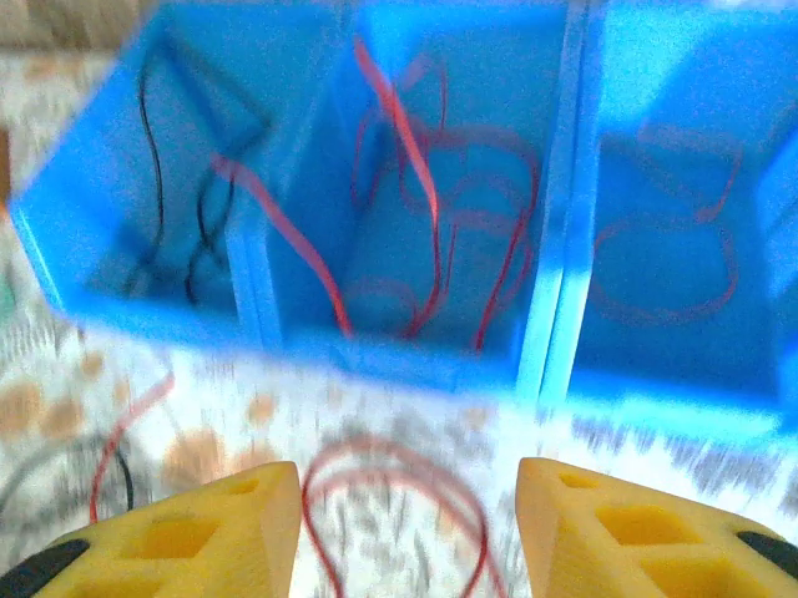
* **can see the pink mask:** NO
* **remaining stroke from the fingertips to the bin seen at x=555, y=249:** 0.133 metres
